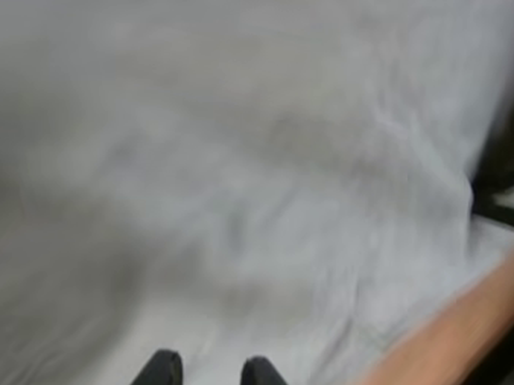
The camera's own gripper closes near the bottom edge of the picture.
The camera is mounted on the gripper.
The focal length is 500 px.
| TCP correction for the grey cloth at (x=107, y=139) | left 32 millimeters, then up 22 millimeters |
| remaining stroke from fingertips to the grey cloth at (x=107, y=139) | 74 millimeters |
